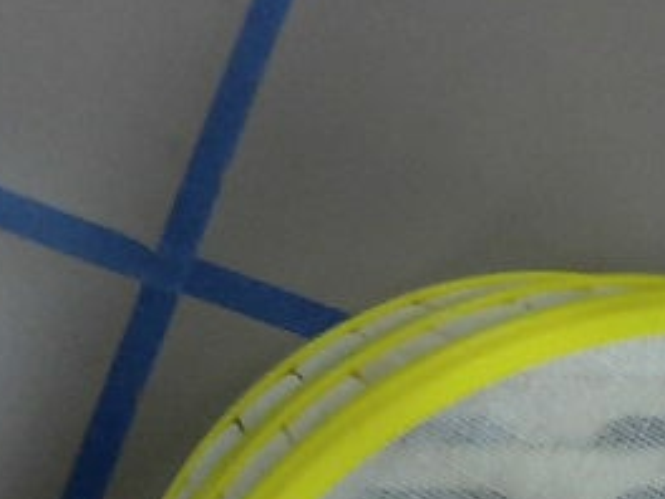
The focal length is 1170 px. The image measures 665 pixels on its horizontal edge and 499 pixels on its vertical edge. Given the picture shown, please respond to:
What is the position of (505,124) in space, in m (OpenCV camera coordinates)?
(0.048, -0.035, 0.320)

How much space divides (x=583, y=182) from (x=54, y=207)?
5.62 inches

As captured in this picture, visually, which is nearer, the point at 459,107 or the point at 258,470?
the point at 258,470

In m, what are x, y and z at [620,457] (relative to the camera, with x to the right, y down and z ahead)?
(0.058, 0.042, 0.231)

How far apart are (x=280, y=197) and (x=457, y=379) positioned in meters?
0.13

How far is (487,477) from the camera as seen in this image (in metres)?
0.23

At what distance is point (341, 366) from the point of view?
24.4 centimetres

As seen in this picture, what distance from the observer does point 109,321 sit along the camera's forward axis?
0.31 meters

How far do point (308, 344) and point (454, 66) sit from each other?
86 mm

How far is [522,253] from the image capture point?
32.0cm

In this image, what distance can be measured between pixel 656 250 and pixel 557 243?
0.03 metres

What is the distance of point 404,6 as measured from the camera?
0.32 m

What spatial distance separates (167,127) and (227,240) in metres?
0.03

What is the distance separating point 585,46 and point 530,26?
1.7 cm

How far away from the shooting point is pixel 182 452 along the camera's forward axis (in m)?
0.31

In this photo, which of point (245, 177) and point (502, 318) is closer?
point (502, 318)

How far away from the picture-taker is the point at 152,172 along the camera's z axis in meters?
0.31

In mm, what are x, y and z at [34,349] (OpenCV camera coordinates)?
(-77, 26, 306)

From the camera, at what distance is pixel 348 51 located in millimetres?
316

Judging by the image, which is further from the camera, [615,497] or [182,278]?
[182,278]

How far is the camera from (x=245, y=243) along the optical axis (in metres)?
0.31
